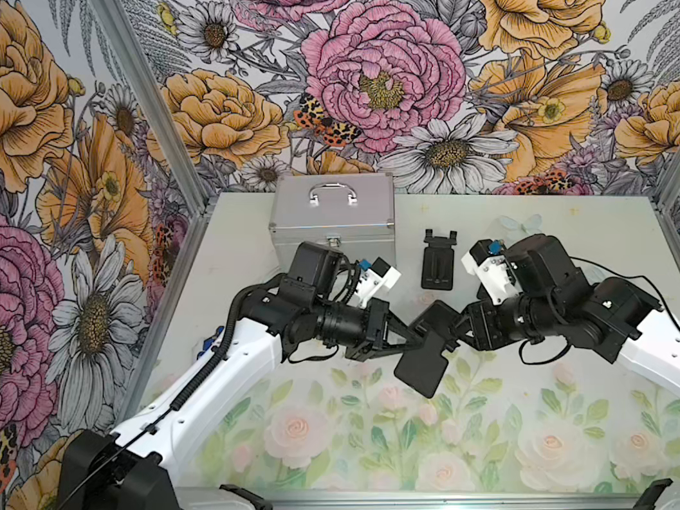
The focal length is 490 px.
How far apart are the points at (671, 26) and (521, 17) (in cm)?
29.5
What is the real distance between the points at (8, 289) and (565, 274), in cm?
75.1
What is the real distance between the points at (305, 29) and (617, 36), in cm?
60.8
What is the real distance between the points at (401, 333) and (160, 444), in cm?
35.7
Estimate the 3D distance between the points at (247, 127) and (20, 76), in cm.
45.5
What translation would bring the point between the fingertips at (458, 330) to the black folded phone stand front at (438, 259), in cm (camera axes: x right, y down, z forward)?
-1.6, -9.9, 28.6
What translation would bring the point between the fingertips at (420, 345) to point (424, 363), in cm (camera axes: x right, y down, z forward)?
0.7, 2.8, 0.1
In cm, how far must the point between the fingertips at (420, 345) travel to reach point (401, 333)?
3.5
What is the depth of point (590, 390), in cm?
91.6
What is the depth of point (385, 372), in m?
0.944
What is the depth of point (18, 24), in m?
0.702
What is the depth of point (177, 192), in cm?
119.0
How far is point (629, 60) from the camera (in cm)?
99.3
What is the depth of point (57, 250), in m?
0.778
